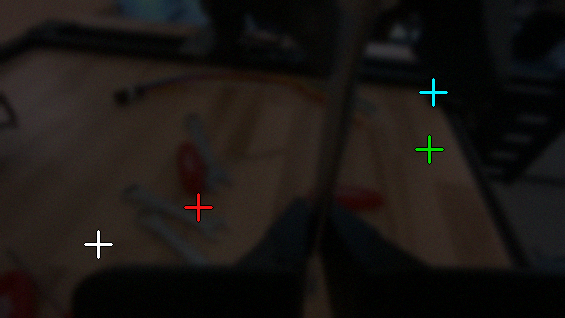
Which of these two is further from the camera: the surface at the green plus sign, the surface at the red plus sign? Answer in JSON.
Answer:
{"estimate": "surface at the green plus sign"}
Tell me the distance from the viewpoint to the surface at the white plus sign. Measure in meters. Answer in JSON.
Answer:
{"estimate_m": 0.259}
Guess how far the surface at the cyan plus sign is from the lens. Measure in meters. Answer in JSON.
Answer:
{"estimate_m": 0.476}
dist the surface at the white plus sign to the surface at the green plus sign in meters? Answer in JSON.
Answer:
{"estimate_m": 0.392}
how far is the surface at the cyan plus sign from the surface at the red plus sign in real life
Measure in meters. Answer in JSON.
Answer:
{"estimate_m": 0.417}
